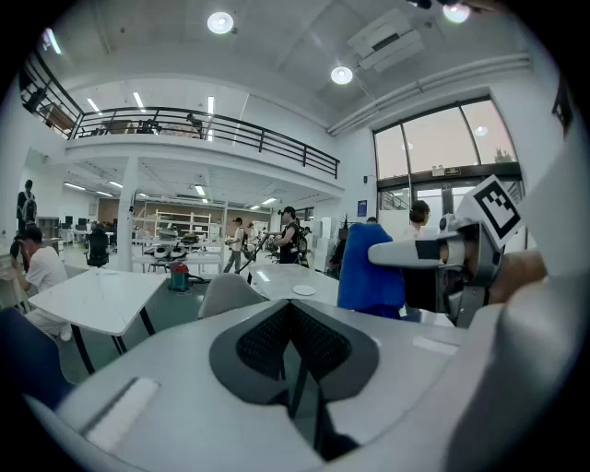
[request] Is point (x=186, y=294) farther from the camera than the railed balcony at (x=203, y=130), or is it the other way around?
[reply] The railed balcony at (x=203, y=130) sits farther back.
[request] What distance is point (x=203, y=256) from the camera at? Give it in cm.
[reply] Looks like 296.4 cm.
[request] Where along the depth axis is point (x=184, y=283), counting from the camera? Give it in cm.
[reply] I'd estimate 189.4 cm.
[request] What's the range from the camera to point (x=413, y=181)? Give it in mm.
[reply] It's roughly 2541 mm from the lens.
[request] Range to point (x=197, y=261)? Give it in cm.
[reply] 252.0 cm from the camera.
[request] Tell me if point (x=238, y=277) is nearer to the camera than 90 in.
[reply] Yes.
